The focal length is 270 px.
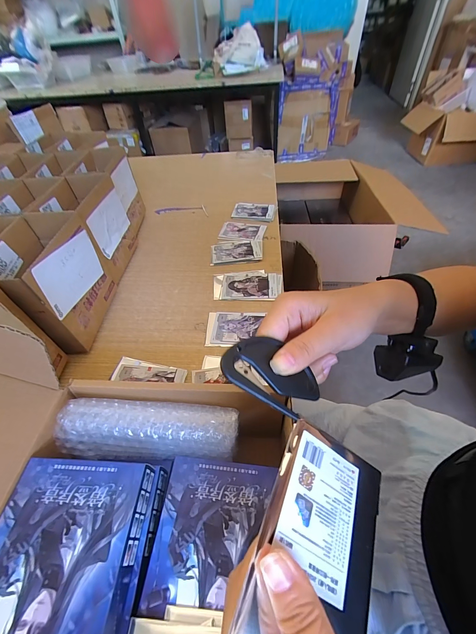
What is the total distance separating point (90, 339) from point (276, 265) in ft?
1.16

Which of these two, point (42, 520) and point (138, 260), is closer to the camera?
point (42, 520)

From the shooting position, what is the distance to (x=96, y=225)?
451 mm

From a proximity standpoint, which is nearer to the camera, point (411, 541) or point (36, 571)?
point (36, 571)

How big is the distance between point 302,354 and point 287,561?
102mm

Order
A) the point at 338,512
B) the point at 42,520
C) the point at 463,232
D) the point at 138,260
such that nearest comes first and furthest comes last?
the point at 338,512 → the point at 42,520 → the point at 138,260 → the point at 463,232

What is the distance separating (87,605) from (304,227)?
38.28 inches

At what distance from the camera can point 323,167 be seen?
1.23 meters

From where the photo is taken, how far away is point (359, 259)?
0.99 m

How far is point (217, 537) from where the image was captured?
0.21m

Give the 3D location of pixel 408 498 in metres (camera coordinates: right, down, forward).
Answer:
(0.223, 0.237, 0.349)

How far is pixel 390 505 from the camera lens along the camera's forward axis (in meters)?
0.36

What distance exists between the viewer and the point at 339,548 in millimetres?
138

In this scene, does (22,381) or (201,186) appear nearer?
(22,381)

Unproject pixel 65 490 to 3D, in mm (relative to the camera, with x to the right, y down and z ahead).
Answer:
(-135, 137, 210)

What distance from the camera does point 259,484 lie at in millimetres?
233

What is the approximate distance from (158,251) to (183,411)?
17.19 inches

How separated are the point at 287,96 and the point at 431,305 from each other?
2568 millimetres

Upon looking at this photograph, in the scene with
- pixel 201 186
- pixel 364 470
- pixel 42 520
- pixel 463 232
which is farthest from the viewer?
pixel 463 232

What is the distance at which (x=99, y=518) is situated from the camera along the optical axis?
198mm

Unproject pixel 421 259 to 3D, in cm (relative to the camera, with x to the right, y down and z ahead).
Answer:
(116.8, -36.3, 169.6)

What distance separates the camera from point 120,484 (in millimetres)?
212

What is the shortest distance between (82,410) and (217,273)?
1.124 feet
